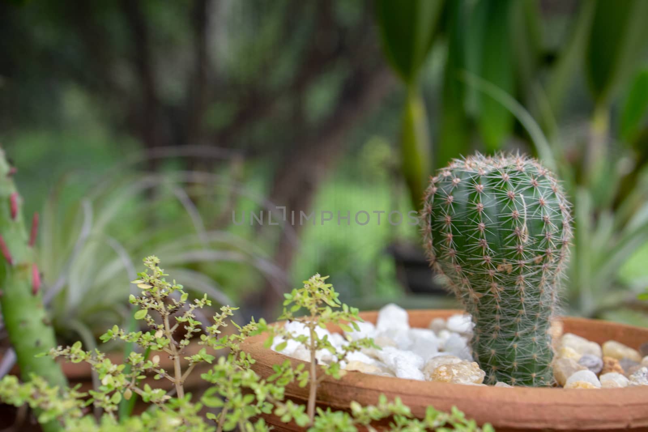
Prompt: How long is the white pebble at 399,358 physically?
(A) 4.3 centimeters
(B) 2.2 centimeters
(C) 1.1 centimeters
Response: (B)

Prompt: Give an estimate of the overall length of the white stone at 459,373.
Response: 2.4 centimeters.

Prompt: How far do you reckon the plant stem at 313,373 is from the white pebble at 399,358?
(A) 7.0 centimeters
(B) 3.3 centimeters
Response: (A)

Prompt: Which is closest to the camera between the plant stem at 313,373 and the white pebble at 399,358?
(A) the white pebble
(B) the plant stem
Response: (B)

